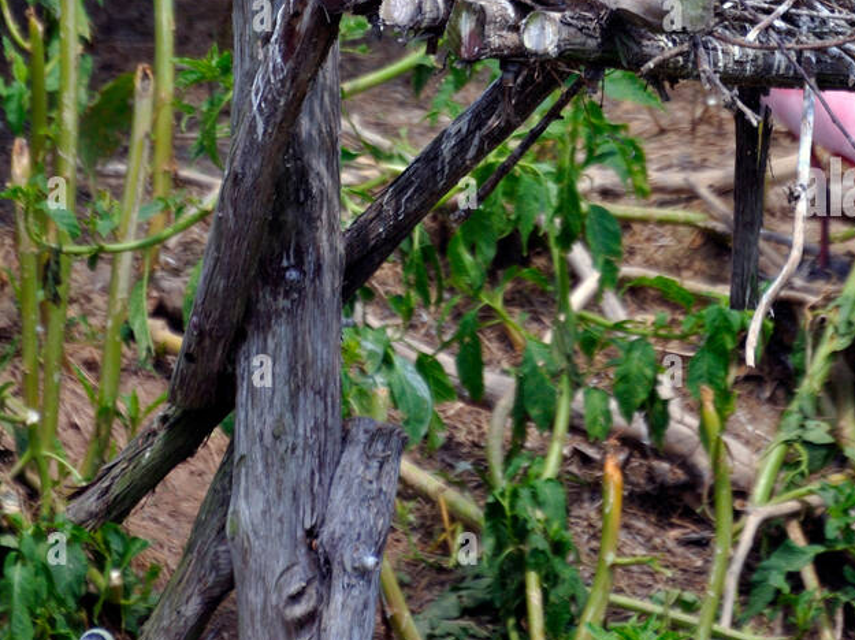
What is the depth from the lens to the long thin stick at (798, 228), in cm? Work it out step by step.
Edges: (813, 90), (748, 368)
Actual span across the line of sight ≈ 36.7 cm
Span in the image = √((813 − 748)² + (368 − 90)²) = 285 px
Focal length ≈ 3600 px
Depth = focal length × actual span / span in the image = 3600 × 36.7 / 285 = 463.6 cm
